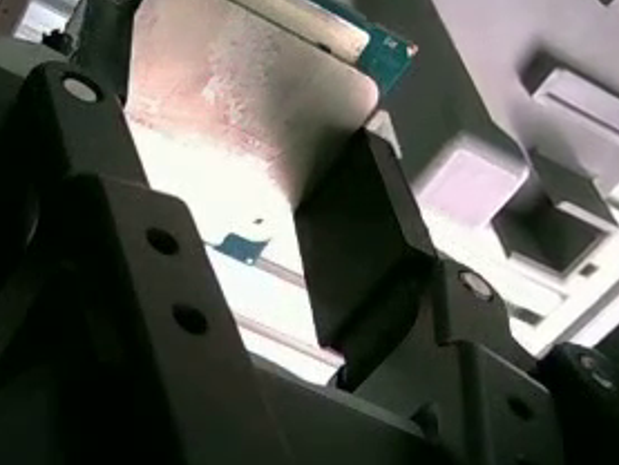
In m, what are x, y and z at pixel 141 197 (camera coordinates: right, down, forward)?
(-0.018, -0.004, 0.093)

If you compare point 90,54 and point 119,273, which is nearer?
point 119,273

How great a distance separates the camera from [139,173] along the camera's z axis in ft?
0.334

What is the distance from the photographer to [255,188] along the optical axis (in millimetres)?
159

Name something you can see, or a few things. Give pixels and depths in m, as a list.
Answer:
- cpu (260, 77): 0.147 m

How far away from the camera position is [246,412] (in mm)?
76

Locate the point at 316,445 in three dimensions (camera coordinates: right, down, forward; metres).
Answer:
(0.000, 0.020, 0.086)

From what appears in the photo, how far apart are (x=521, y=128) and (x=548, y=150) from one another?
0.019 m

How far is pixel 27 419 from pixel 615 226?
369 mm

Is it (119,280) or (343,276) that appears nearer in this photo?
(119,280)

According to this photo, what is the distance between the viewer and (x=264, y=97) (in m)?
0.149

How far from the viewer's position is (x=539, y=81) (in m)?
0.392

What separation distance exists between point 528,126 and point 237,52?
0.969ft

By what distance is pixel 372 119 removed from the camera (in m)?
0.156

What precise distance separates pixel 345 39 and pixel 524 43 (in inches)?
10.33

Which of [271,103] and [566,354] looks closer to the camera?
[566,354]

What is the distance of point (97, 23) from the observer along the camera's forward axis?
0.138 meters

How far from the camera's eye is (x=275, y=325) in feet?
1.607
